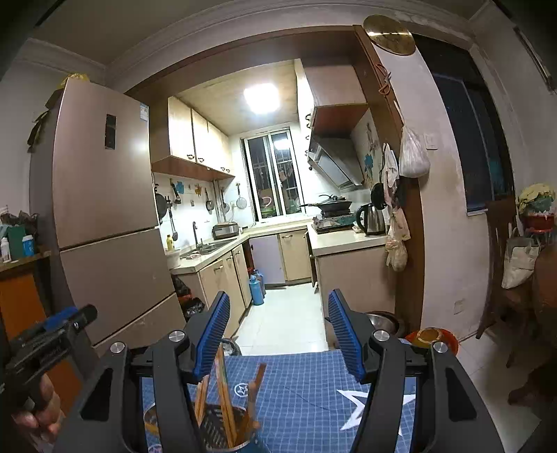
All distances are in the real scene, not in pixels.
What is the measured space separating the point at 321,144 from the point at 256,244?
61.17 inches

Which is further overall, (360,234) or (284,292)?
(284,292)

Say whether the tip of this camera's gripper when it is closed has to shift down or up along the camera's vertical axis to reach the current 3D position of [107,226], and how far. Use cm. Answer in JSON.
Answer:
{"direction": "up", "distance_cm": 8.0}

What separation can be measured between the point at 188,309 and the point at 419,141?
1710mm

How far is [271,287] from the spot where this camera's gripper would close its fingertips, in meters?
2.816

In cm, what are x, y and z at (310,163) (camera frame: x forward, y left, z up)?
(290.5, -45.9, 104.8)

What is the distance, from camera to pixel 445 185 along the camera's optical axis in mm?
858

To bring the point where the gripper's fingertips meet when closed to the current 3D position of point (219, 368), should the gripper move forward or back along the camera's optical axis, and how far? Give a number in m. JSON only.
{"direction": "forward", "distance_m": 0.090}

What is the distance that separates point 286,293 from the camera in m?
2.615

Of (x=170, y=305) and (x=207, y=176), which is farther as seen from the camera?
(x=207, y=176)

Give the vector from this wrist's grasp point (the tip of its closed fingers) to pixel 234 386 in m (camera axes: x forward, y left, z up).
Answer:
(0.253, 0.097, -0.291)

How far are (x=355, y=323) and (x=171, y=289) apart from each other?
3.572ft

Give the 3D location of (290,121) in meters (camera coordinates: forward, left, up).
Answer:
(2.898, -0.198, 1.745)

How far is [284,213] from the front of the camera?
10.755ft

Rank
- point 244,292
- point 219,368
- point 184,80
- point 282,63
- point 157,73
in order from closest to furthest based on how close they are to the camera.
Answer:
1. point 219,368
2. point 157,73
3. point 184,80
4. point 282,63
5. point 244,292

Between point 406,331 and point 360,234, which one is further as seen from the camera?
point 360,234

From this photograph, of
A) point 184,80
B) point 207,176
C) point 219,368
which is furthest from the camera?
point 207,176

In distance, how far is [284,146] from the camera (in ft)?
10.197

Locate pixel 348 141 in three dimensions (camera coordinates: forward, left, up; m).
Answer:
(1.755, -0.651, 0.881)

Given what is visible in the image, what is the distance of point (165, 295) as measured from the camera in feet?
3.037

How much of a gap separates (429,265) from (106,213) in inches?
59.87

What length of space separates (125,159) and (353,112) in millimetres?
1431

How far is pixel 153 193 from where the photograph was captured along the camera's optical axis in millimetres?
934

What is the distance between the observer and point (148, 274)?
84.0 cm

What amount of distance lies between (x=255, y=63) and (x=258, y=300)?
7.703 feet

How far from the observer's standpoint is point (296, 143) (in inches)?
119.25

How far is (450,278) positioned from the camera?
3.033ft
